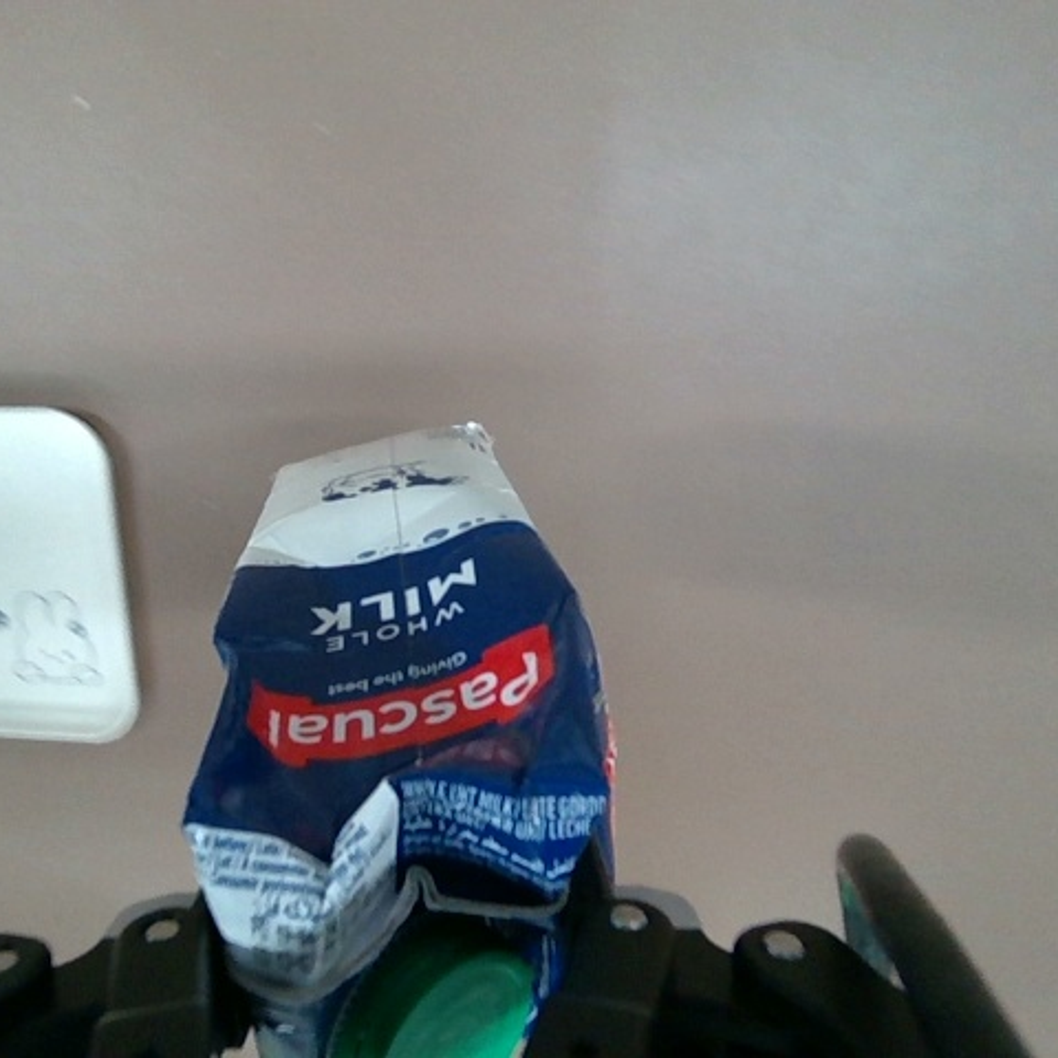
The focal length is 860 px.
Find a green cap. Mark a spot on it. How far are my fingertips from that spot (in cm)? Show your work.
Where the fingertips would meet: pixel (416, 843), depth ≈ 16.4 cm
Green cap: pixel (446, 992), depth ≈ 11.4 cm
Ahead = object depth − fingertip depth = 11.4 − 16.4 = -5.0 cm
Right of the fingertips ≈ 0.7 cm
Down from the fingertips ≈ 0.2 cm
Distance = √(ahead² + right² + down²) = √((-5.0)² + 0.7² + 0.2²) = 5.1 cm
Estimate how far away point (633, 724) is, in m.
0.527
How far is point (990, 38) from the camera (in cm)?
40.2
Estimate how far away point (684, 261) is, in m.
0.447
